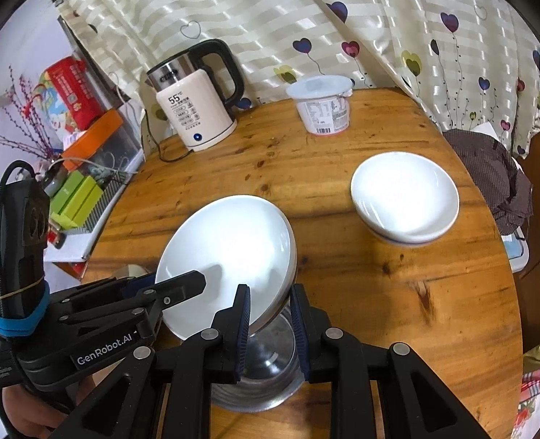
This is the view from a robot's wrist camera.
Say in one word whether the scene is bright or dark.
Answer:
Bright
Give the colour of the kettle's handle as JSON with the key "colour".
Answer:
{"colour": "black"}
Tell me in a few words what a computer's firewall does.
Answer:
Filters network traffic
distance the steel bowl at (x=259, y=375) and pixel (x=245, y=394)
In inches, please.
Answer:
1.1 in
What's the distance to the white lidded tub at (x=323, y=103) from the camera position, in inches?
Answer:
12.5 in
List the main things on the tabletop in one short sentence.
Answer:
There are two white bowls, a metal bowl, an electric kettle and a lidded plastic tub.
